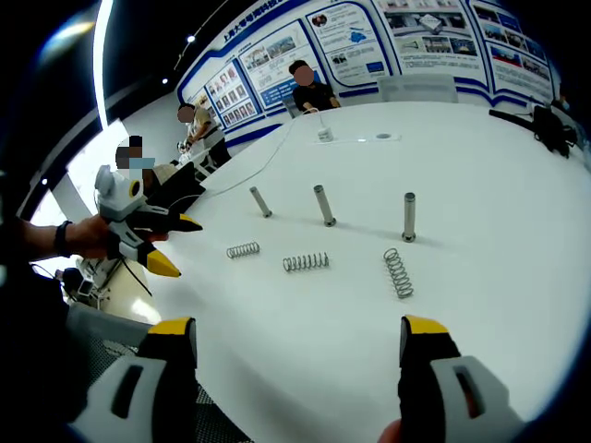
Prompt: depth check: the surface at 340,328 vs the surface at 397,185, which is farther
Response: The surface at 397,185.

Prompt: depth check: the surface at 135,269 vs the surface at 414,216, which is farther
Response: The surface at 135,269.

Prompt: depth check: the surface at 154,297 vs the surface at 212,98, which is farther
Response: The surface at 212,98.

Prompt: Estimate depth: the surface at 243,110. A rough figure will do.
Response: Approximately 276 centimetres.

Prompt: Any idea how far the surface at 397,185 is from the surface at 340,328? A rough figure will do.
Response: ~23 centimetres

